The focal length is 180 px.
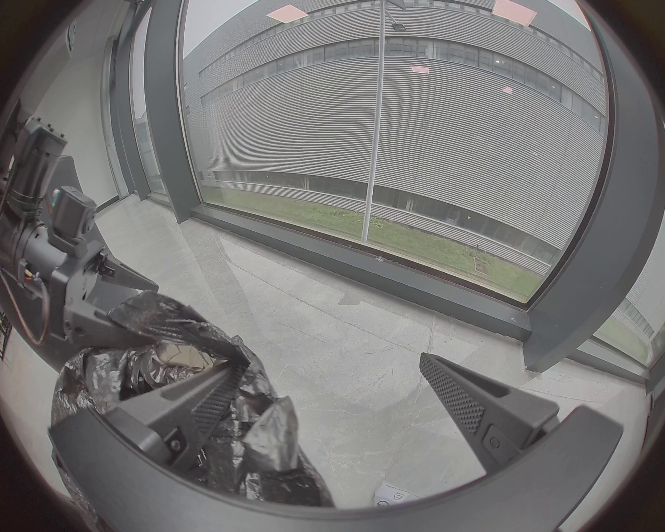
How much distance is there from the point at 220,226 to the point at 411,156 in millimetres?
735

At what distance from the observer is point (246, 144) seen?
50.0 centimetres

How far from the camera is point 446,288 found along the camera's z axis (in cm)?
37.9

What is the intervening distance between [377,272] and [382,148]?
0.924 feet

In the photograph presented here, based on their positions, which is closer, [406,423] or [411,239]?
[406,423]

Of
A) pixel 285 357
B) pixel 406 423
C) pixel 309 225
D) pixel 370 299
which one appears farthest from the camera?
pixel 309 225

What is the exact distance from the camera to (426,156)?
304 mm

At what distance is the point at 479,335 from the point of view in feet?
1.070

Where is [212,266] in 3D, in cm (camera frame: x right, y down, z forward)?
(-37.5, -0.5, 50.9)

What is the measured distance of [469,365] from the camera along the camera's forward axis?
287mm

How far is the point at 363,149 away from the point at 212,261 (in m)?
0.546

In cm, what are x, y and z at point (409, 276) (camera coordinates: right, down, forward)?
(18.7, 2.1, 41.1)

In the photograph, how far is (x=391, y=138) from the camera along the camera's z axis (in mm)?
317

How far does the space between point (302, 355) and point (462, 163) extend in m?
0.484

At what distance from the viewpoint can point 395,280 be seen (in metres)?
0.404

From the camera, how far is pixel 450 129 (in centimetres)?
24.9

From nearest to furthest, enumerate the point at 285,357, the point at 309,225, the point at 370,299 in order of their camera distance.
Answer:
the point at 285,357, the point at 370,299, the point at 309,225

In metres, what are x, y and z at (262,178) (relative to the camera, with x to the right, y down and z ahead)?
(-0.231, -0.299, 0.549)

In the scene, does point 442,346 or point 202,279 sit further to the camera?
point 202,279

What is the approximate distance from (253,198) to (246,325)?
0.477 m

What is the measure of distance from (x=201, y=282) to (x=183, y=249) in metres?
0.266

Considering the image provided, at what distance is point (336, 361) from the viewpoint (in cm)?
30.8
